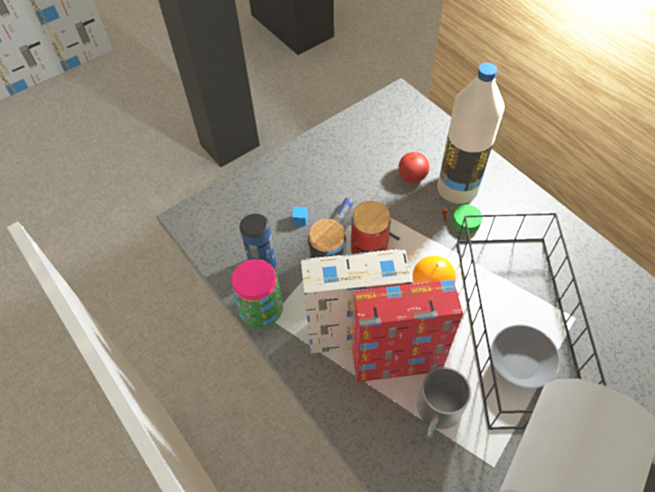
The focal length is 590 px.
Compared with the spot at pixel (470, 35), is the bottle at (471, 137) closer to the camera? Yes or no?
Yes
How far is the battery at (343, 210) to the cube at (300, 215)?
My estimate is 8.8 centimeters.
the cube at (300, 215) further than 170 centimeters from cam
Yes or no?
No
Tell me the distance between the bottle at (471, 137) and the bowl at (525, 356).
roughly 40.3 centimeters
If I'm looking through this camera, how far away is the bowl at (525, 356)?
Its depth is about 102.5 centimeters.
